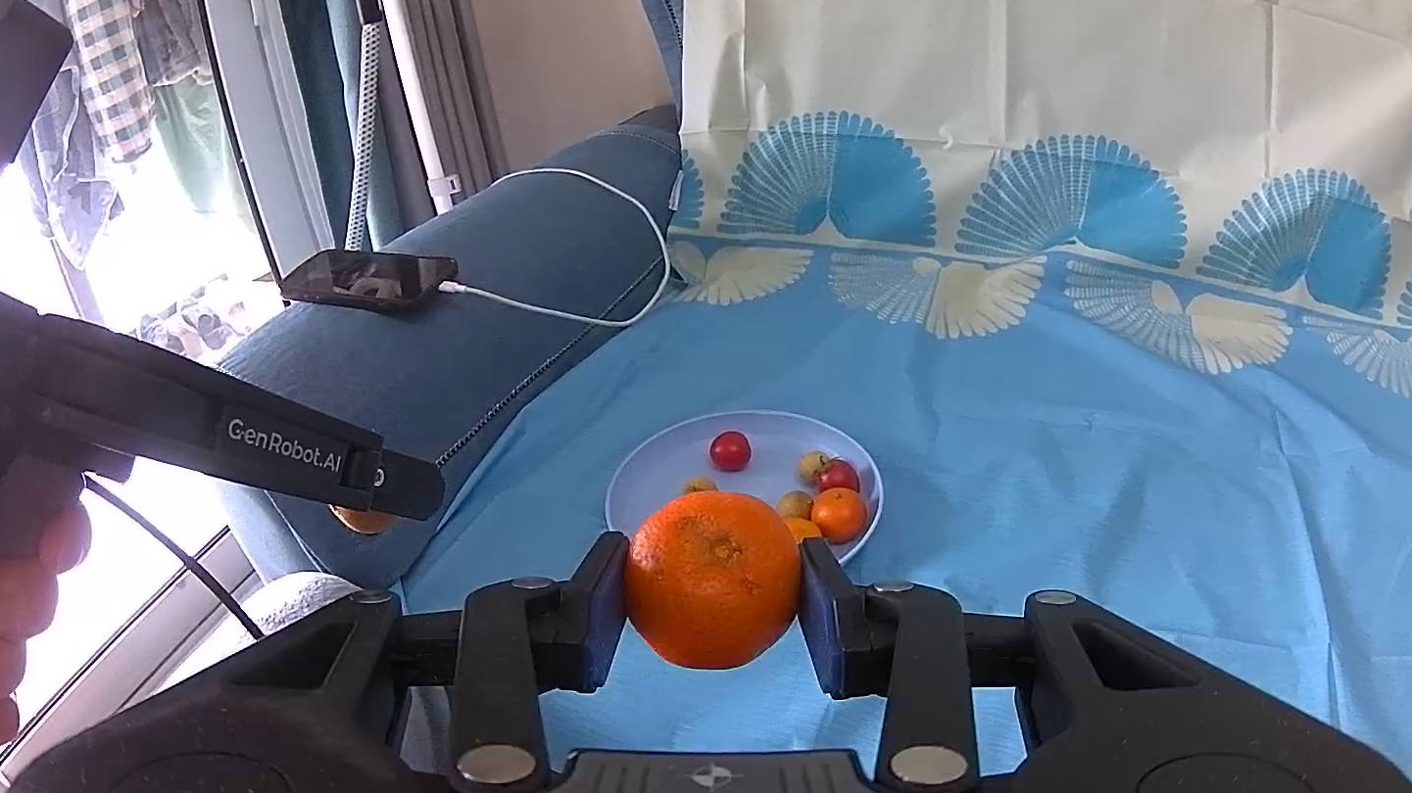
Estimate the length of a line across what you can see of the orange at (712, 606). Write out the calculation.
True size ≈ 3.2 cm
Edge pixels: (712, 491), (712, 669)
Size in pixels = 669 - 491 = 178 px
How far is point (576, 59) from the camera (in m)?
1.113
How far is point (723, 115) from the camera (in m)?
0.838
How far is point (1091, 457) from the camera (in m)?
0.521
